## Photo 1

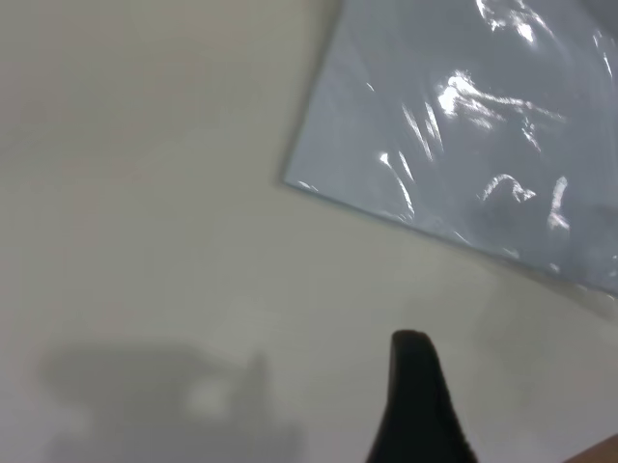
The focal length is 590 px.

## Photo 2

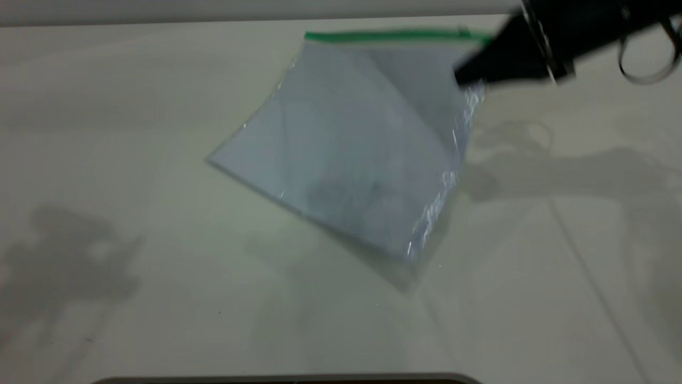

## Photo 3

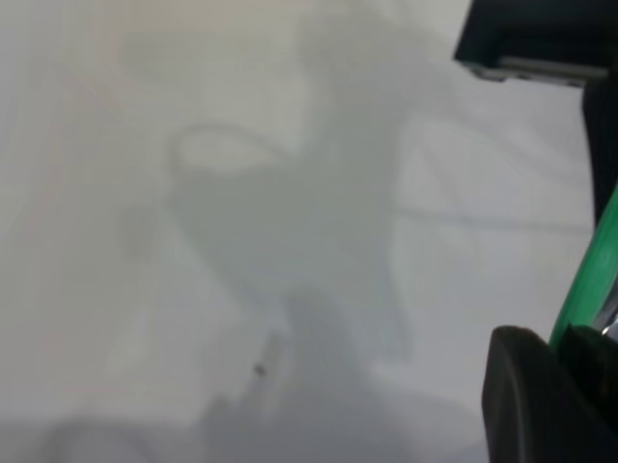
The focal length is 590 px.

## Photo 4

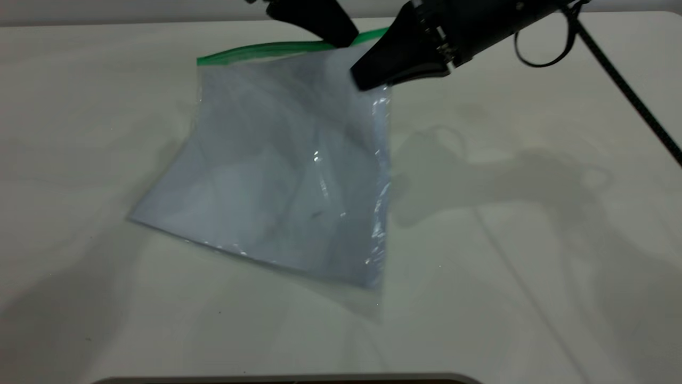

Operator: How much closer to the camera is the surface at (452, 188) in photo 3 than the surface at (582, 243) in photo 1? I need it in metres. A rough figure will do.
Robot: 0.12 meters
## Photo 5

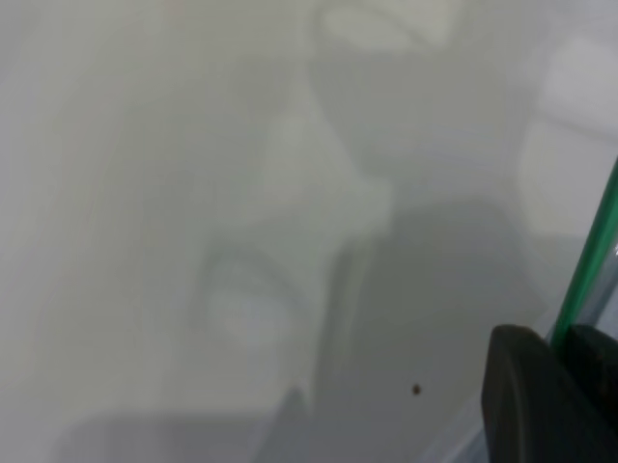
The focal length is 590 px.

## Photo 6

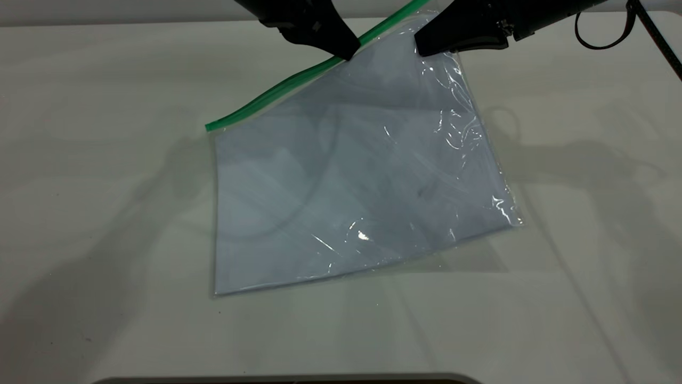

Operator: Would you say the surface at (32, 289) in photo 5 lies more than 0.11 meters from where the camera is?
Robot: yes
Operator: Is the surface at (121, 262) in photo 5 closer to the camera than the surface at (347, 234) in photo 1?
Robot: yes
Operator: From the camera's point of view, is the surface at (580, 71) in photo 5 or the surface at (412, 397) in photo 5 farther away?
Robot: the surface at (580, 71) in photo 5
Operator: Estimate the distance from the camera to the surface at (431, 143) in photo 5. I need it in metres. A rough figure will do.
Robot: 0.31 meters
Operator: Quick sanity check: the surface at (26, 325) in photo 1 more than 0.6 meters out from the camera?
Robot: no
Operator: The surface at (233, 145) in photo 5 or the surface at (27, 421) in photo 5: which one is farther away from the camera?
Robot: the surface at (233, 145) in photo 5
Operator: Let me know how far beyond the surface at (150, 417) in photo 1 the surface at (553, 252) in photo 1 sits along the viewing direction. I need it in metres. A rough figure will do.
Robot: 0.09 meters
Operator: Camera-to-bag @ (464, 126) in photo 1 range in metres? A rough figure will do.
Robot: 0.49 meters
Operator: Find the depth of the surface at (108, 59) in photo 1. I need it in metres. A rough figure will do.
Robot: 0.44 meters
